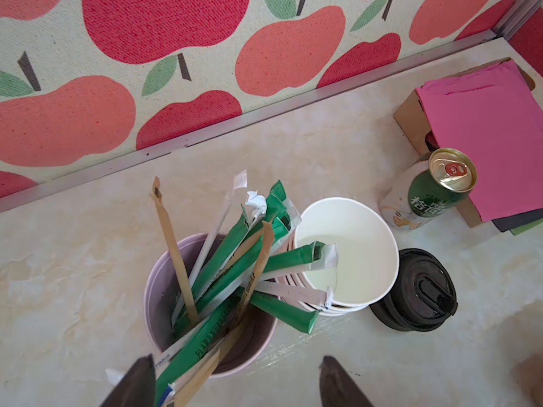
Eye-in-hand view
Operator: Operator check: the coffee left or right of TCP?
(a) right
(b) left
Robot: (a)
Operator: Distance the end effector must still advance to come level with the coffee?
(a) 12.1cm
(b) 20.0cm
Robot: (b)
